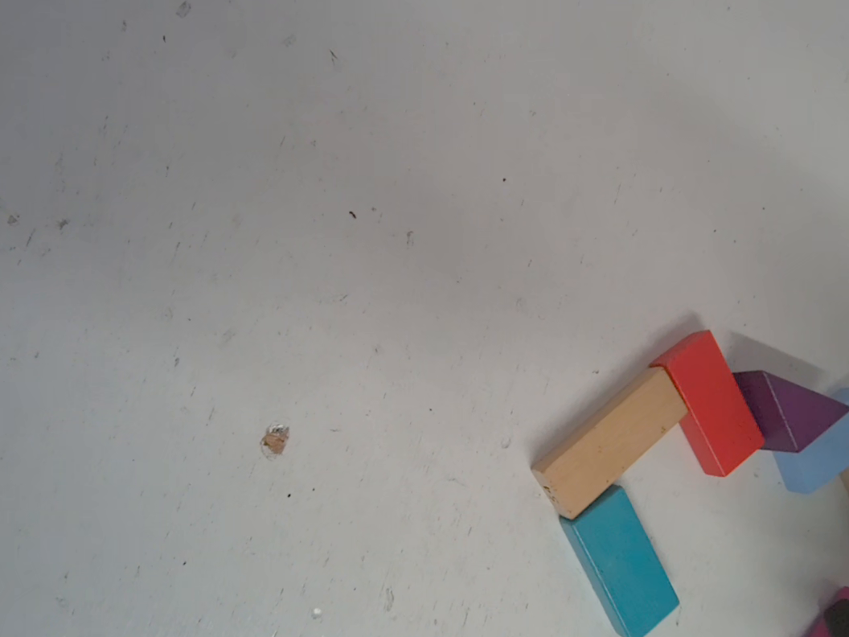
1. Can you tell whether the plain tan wooden block seen at (616, 436) is broader than 6 cm? (Y/N)
N
2. Can you tell whether the teal block seen at (605, 533) is broader than 5.4 cm? (Y/N)
N
3. How long is the red rectangular block seen at (723, 433), in cm? A rough figure will do.
approx. 6 cm
4. What's the real length of the plain tan wooden block seen at (616, 436), longest dimension, in cm? A rough figure will do.
approx. 8 cm
5. Guess how far the teal block seen at (605, 533) is from the lens. [cm] A rough figure will do.
approx. 24 cm
6. How long is the teal block seen at (605, 533) in reality, in cm? A rough figure will do.
approx. 6 cm
